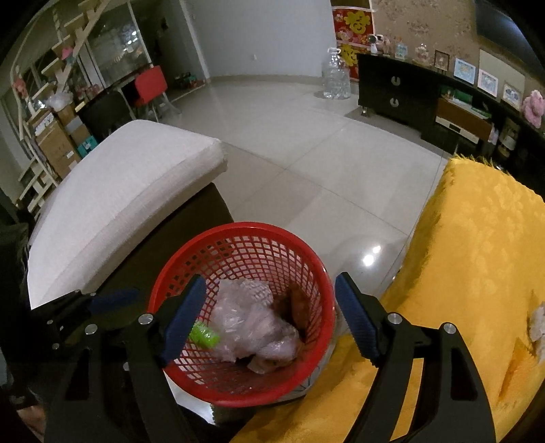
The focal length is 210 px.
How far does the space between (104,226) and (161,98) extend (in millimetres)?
2697

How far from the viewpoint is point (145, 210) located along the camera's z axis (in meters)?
0.35

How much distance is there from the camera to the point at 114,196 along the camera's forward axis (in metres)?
0.34

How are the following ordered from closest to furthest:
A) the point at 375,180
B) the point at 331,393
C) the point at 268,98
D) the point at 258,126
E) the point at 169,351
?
the point at 169,351 < the point at 331,393 < the point at 375,180 < the point at 258,126 < the point at 268,98

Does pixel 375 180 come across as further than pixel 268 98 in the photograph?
No

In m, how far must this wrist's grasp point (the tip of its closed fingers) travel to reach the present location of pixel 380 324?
0.07

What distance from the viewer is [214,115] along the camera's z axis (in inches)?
65.59

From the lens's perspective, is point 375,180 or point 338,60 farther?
point 338,60

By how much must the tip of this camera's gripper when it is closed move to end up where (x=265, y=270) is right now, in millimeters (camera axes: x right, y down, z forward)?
(-10, 34, 186)

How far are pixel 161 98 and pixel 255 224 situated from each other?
2.84m

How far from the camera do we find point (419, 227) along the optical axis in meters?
0.29

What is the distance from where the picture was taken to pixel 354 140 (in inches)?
39.52

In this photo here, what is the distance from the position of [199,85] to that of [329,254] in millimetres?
3685

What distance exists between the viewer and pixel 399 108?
3.010 ft

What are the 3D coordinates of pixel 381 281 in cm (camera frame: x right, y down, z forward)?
(33.3, 17.5, 55.4)

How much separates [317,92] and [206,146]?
1606mm

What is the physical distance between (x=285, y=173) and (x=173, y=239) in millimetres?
620

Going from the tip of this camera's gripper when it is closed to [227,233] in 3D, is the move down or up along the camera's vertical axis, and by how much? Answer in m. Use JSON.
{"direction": "up", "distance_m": 0.024}

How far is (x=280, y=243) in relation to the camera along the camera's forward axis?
9.73 inches

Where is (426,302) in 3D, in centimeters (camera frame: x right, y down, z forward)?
(16.1, 8.2, 16.2)

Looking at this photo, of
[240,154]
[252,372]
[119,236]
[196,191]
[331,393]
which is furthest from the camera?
[240,154]

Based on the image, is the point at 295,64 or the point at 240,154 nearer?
the point at 240,154

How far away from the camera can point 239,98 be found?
1.83 m

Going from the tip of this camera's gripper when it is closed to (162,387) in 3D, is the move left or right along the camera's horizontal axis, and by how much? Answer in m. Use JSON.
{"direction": "left", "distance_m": 0.033}

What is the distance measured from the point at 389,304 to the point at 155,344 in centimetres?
24.6

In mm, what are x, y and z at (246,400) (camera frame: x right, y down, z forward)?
(-21, 153, 133)

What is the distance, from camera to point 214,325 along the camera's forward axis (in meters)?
0.24
